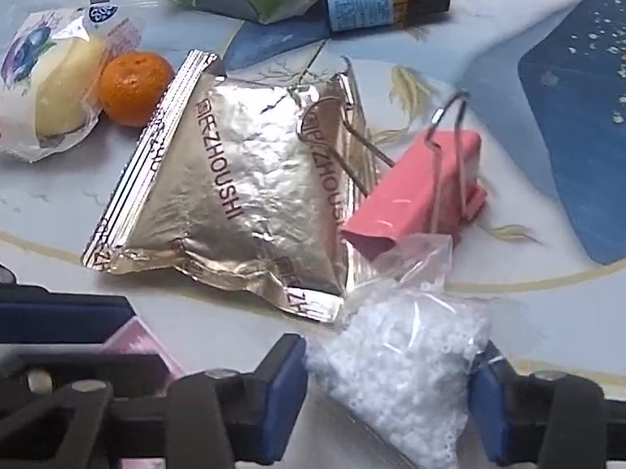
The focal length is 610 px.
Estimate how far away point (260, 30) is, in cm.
30.4
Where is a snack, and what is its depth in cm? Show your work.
Location: (223, 196)
Opposite edges: (219, 289), (267, 86)
Size in the image = sqrt((267 - 219)^2 + (289 - 86)^2) = 209 px
Real size ≈ 7.3 cm
Distance from the camera = focal length * real size / size in the image = 610 * 7.3 / 209 = 21.3 cm
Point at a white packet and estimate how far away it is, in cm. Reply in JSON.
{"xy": [37, 111], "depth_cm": 23.6}
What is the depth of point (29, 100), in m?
0.235
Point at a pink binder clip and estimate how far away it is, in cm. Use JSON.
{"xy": [431, 192], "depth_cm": 18.7}
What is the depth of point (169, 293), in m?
0.209
